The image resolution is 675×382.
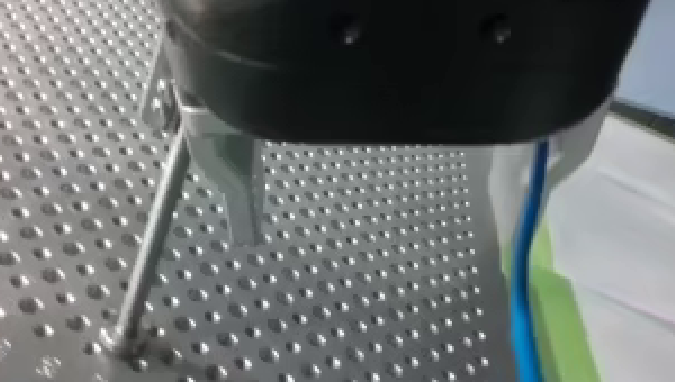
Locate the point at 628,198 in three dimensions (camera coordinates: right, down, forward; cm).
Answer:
(27.7, 0.8, 65.5)

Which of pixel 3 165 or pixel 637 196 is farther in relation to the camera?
pixel 637 196

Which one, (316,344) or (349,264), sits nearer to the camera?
(316,344)

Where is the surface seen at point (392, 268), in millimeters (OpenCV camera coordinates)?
(32, 46, 401)

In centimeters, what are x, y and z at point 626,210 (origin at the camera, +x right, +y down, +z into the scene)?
(26.4, 1.8, 63.0)

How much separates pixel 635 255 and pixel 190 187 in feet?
1.21

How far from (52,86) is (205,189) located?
119 millimetres

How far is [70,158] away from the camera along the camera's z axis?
0.37 metres

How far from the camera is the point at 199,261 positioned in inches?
13.33

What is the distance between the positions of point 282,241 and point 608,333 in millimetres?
215

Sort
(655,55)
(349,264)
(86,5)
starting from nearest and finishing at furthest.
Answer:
(349,264) → (86,5) → (655,55)

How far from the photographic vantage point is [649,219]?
25.16 inches

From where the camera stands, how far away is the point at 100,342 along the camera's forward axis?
0.909 ft

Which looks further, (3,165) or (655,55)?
(655,55)

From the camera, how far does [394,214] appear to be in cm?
44.6

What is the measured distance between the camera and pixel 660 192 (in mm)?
719

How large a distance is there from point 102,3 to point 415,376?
0.38 m

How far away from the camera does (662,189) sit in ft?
2.39

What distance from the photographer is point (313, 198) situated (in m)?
0.43

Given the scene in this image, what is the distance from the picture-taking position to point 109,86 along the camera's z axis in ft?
1.44

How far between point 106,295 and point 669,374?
1.094ft

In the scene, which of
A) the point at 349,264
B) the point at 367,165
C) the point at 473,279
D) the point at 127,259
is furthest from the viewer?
the point at 367,165

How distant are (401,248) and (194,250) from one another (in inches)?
5.23
